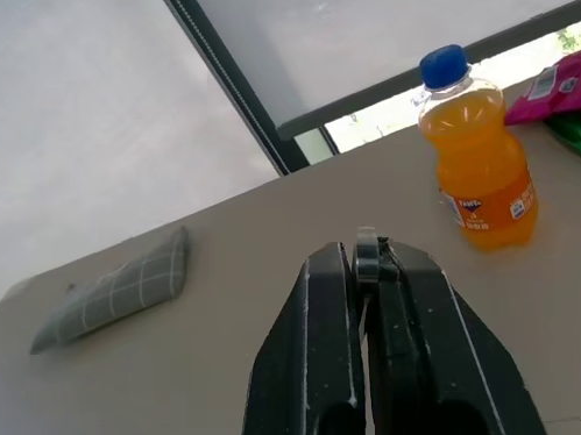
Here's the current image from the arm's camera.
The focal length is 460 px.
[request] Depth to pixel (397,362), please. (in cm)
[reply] 6.2 cm
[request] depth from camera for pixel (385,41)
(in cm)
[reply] 67.1 cm
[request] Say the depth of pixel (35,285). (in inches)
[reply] 31.2 in
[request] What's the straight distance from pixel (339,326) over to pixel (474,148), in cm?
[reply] 26.5 cm
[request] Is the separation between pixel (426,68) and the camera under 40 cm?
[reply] yes
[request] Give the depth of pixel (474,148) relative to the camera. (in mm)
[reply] 296 mm
